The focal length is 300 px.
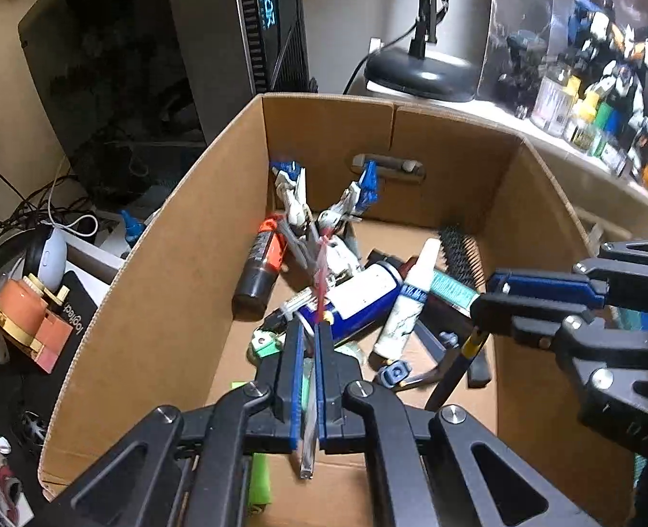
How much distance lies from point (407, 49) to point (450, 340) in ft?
1.233

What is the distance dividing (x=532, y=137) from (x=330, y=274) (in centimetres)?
29.3

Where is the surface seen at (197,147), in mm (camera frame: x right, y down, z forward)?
(-226, -208, 472)

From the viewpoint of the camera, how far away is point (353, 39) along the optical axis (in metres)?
0.385

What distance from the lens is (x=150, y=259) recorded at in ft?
0.461

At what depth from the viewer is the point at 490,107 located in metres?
0.293

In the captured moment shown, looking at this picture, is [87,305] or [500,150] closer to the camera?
[500,150]

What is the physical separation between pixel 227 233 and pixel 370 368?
6.54 inches

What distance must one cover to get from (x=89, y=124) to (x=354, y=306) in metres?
0.540

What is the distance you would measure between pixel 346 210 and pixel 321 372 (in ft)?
0.703

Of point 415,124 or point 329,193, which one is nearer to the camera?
point 415,124

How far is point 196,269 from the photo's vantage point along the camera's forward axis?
191 mm

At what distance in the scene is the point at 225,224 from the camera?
22.8 centimetres

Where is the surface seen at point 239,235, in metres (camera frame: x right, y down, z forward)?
(-0.076, -0.025, 0.259)

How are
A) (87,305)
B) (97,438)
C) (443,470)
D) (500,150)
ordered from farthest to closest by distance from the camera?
(87,305) → (500,150) → (97,438) → (443,470)

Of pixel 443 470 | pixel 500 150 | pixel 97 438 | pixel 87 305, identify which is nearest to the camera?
pixel 443 470

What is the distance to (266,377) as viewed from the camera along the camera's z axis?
0.090m

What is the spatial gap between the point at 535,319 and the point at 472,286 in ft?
0.690

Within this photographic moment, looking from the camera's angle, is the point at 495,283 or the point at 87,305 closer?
the point at 495,283

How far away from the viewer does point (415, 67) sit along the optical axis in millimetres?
293

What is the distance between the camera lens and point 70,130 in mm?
359

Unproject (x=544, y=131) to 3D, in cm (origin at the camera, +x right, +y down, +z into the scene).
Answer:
(28.0, -16.2, 26.9)

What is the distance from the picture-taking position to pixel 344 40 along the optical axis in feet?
1.278
